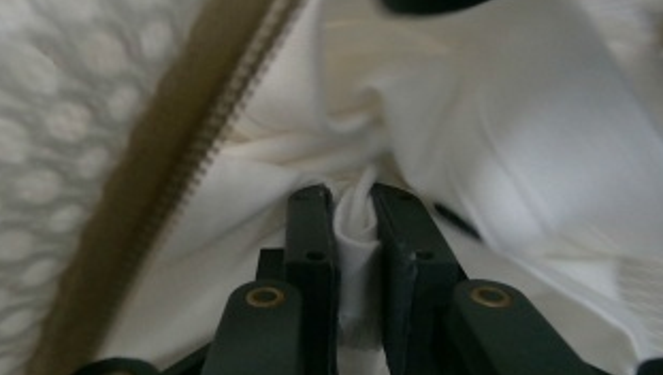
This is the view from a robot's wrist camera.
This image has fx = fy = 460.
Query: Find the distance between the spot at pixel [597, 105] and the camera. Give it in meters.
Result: 0.128 meters
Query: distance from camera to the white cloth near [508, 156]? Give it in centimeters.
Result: 12.3 centimeters
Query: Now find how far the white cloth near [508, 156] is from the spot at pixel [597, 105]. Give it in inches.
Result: 1.2 inches
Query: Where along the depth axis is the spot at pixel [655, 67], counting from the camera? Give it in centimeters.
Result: 14.3 centimeters
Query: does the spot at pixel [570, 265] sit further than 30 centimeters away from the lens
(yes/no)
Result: No
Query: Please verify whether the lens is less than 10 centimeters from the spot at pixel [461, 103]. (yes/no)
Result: No
